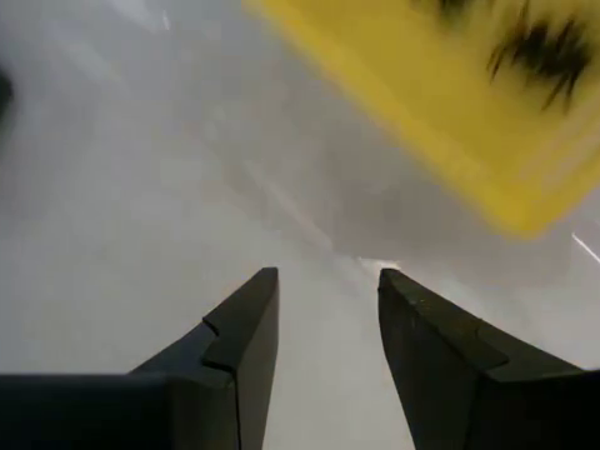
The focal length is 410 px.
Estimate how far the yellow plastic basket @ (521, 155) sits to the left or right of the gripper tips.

I'd say 7.8 cm to the right.

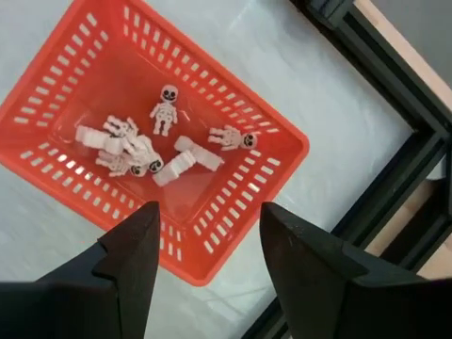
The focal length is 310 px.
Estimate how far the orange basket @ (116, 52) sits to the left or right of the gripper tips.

I'd say 6.1 cm to the left.

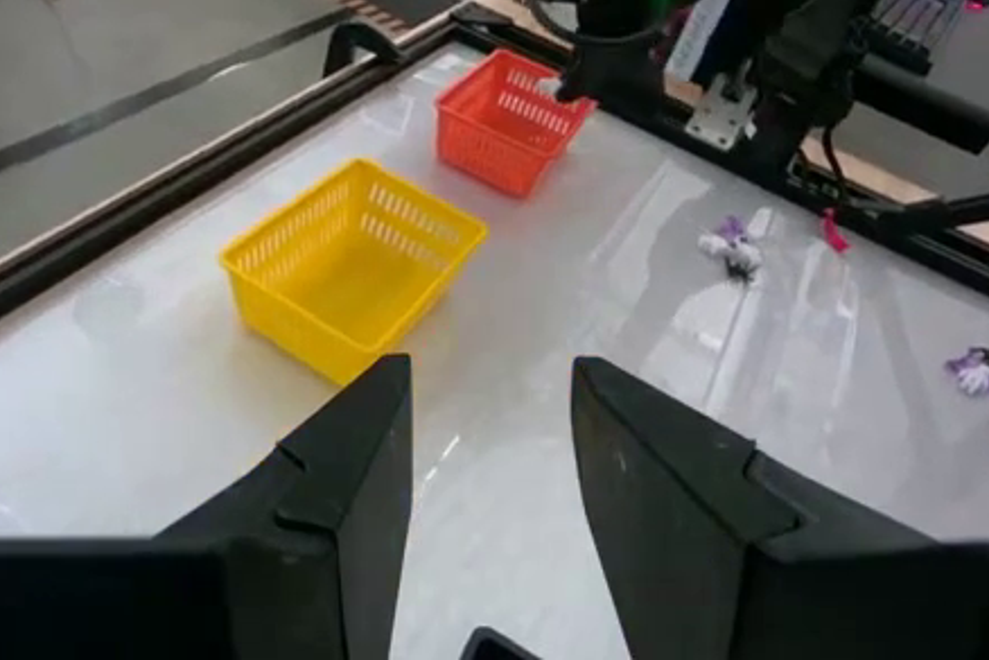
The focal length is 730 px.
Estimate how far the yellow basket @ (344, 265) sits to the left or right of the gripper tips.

I'd say 7.1 cm to the left.

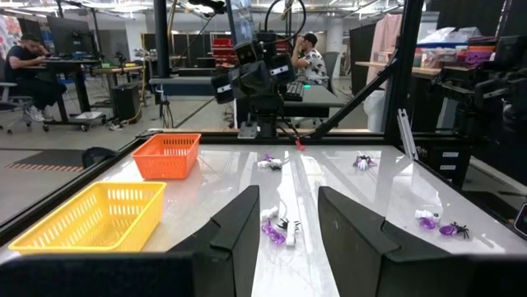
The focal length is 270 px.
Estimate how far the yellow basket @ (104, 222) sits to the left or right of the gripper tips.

I'd say 25.3 cm to the left.

